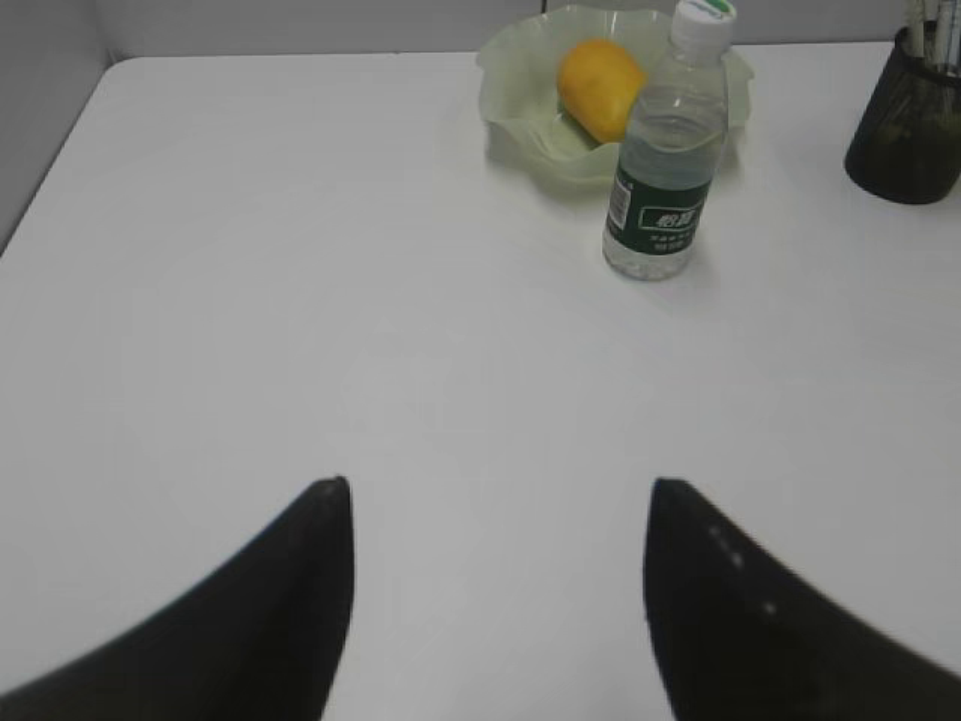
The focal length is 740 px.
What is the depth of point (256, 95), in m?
0.629
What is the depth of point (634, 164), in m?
0.433
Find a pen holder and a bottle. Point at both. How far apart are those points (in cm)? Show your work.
Pen holder: pixel (903, 158), depth ~ 52.4 cm
Bottle: pixel (676, 135), depth ~ 40.8 cm
Offset across the image ~ 19.0 cm
Depth offset = 52.4 - 40.8 = 11.6 cm
Total distance = sqrt(offset across the image**2 + depth offset**2) = sqrt(19.0**2 + 11.6**2) = 22.3 cm
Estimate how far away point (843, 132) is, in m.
0.601
